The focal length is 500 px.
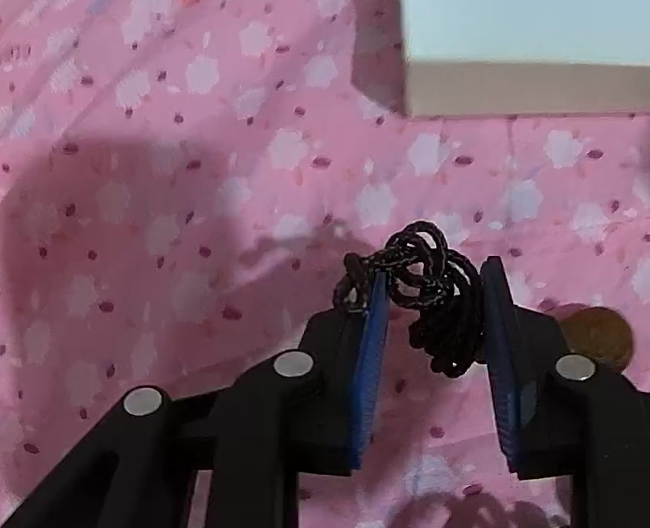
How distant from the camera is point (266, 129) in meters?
0.187

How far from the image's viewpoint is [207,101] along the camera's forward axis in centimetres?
19.4

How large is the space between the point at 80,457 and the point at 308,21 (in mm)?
197

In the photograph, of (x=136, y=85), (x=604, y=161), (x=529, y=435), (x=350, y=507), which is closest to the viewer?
(x=529, y=435)

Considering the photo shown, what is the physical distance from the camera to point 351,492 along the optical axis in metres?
0.141

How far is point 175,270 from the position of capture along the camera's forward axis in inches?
6.76

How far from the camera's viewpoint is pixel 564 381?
7.1 centimetres

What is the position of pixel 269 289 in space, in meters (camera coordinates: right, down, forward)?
(-0.019, 0.009, 0.166)

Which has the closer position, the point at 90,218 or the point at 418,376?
the point at 418,376

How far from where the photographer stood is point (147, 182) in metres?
0.185

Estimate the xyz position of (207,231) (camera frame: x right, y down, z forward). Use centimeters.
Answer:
(-4.2, -1.0, 17.5)

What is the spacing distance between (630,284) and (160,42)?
0.218 meters

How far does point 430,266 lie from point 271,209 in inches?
3.04

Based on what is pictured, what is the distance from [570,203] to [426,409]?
8.9 centimetres

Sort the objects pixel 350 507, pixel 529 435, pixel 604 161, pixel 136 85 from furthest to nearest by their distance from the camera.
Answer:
pixel 136 85
pixel 604 161
pixel 350 507
pixel 529 435

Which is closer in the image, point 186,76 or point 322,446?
point 322,446

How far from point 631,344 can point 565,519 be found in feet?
0.201

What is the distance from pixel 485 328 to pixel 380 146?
96 millimetres

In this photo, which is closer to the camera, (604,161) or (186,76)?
(604,161)

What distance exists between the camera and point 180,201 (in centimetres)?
18.1

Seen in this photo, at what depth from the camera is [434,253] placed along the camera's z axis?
115mm

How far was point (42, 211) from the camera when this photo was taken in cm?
17.5

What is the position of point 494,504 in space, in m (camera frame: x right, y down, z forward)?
(0.046, 0.076, 0.133)
